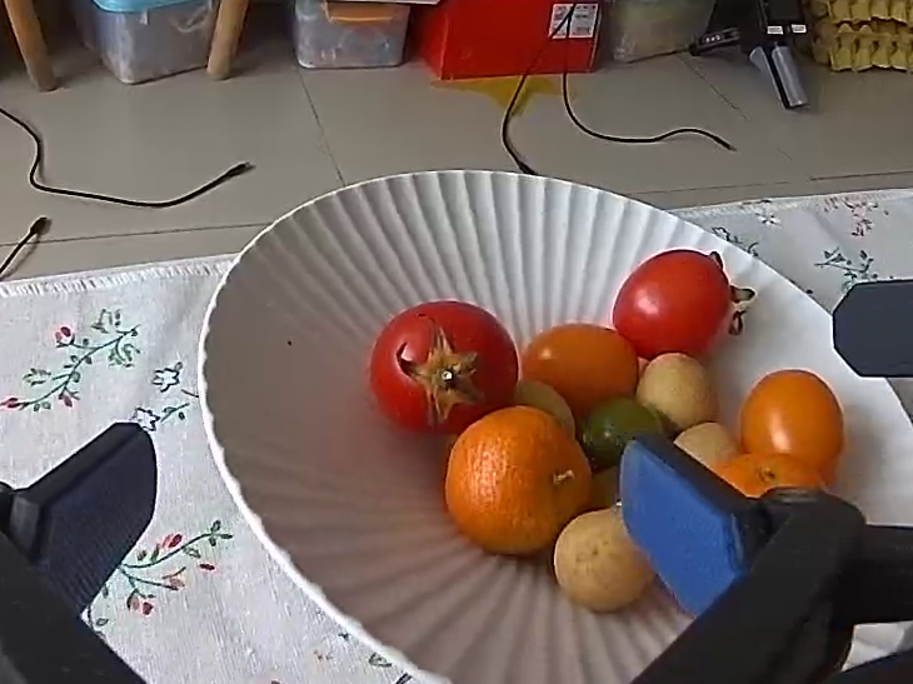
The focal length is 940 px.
the red tomato at <440, 369> - width (meters) = 0.038
the white ribbed bowl at <343, 494> depth (meters) = 0.216
the red tomato at <440, 369> range from camera (meters) = 0.228
